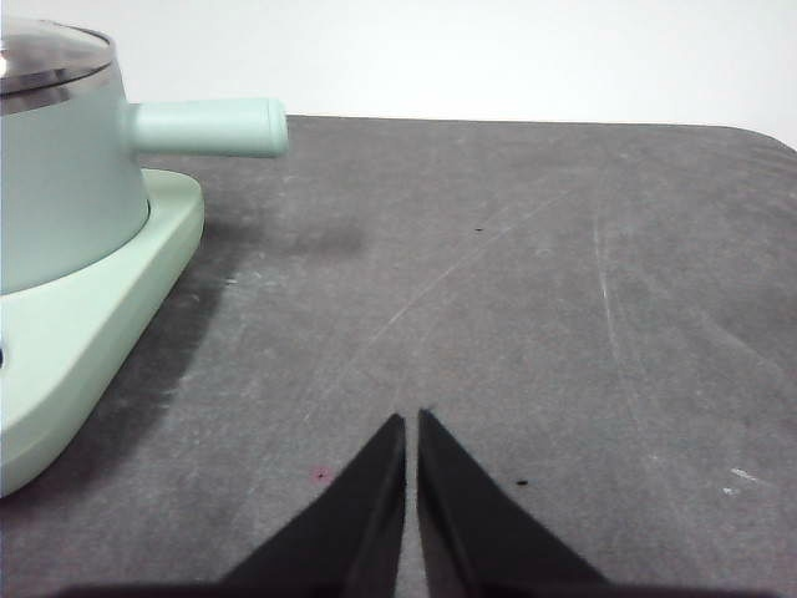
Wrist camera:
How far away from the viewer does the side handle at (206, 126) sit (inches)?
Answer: around 11.7 in
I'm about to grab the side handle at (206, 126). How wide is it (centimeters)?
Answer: around 2.8 cm
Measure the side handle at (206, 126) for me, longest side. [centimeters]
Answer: around 7.9 cm
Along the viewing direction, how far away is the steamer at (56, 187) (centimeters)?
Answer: around 25.8 cm
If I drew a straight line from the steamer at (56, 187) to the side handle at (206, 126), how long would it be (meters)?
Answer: around 0.078 m
